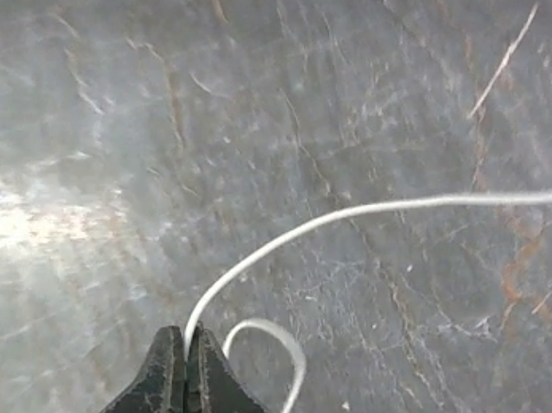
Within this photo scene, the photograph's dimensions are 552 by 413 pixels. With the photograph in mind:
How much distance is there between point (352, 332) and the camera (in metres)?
0.252

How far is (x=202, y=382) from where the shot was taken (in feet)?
0.349

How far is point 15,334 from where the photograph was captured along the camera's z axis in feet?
0.715

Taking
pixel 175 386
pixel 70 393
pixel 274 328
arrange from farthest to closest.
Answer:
pixel 274 328 → pixel 70 393 → pixel 175 386

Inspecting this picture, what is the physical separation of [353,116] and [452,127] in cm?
4.5

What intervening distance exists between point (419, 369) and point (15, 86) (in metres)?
0.199

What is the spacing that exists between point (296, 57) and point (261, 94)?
24 millimetres

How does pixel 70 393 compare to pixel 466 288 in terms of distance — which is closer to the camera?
pixel 70 393

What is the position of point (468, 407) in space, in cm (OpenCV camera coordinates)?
(7.8, 8.2, 25.6)

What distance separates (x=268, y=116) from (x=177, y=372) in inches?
6.70

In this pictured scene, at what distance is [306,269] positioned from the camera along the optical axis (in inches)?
10.00

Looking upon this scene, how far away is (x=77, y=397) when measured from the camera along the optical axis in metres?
0.218

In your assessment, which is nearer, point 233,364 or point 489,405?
point 233,364

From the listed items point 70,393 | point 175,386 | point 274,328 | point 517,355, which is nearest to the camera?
point 175,386

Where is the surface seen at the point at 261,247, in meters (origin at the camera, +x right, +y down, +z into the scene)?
(-0.006, 0.017, 0.252)

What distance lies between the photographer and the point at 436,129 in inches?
11.27

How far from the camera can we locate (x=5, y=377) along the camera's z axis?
213mm

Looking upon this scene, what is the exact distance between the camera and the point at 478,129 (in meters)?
0.292

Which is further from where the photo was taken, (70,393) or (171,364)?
(70,393)

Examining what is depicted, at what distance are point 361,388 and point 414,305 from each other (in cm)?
4.1

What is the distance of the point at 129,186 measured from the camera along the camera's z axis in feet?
0.802

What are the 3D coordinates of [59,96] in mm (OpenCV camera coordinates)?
(-87, -45, 247)

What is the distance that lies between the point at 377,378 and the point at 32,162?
161 millimetres
